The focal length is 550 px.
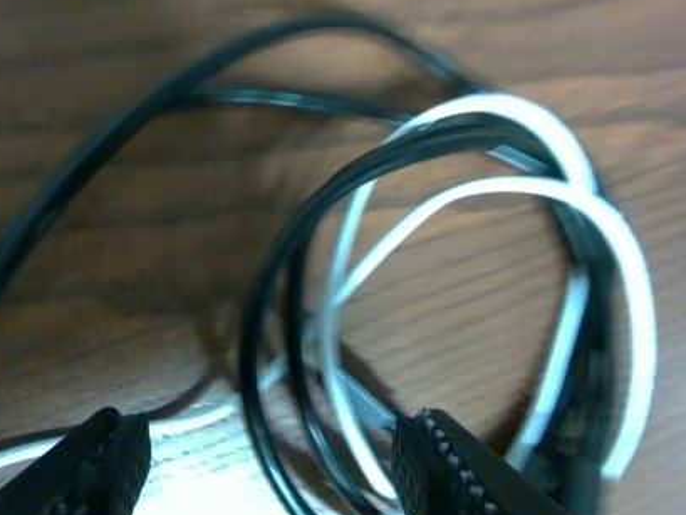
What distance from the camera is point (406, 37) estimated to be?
0.149m

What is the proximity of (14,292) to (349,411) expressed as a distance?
3.32 inches

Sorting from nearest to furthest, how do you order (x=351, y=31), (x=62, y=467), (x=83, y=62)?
(x=62, y=467) < (x=83, y=62) < (x=351, y=31)

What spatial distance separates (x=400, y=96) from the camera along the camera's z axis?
0.486ft

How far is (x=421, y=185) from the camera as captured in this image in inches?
5.98

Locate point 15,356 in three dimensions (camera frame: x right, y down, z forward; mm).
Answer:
(-71, 22, 111)

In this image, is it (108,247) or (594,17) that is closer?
(108,247)

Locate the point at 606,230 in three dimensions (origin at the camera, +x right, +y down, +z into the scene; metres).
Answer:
(0.078, -0.008, 0.173)

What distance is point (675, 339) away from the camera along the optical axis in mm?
193

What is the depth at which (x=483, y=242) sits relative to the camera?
0.527ft

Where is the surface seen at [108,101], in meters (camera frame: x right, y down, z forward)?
(-0.053, -0.035, 0.117)

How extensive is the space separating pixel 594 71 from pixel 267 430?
145 millimetres

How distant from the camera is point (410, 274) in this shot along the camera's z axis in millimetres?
151

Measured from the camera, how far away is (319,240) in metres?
0.139

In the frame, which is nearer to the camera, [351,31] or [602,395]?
[351,31]

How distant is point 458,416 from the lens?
0.158m

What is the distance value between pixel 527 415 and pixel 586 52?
0.364 ft

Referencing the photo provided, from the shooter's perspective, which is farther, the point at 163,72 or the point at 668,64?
the point at 668,64

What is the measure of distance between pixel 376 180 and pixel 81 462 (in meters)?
0.100

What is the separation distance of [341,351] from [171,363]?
0.142ft

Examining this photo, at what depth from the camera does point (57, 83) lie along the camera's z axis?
0.113 metres

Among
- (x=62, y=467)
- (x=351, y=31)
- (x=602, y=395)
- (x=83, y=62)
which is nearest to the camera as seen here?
(x=62, y=467)

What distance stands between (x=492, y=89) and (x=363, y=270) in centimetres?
6.5
